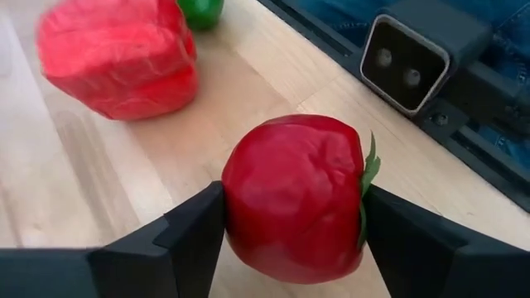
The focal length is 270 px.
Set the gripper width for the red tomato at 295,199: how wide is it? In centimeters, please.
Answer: 5.2
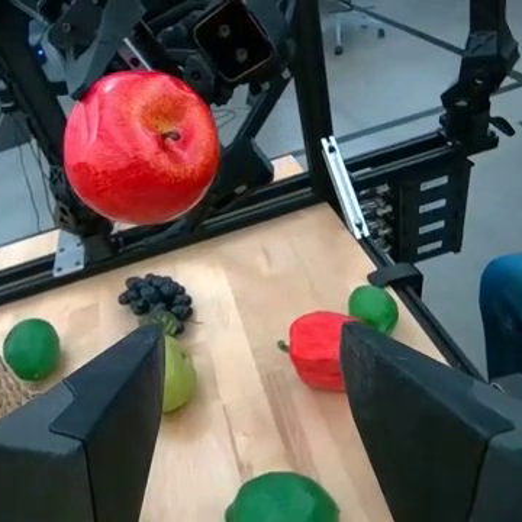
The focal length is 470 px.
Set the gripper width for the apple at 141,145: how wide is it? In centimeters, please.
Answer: 7.8
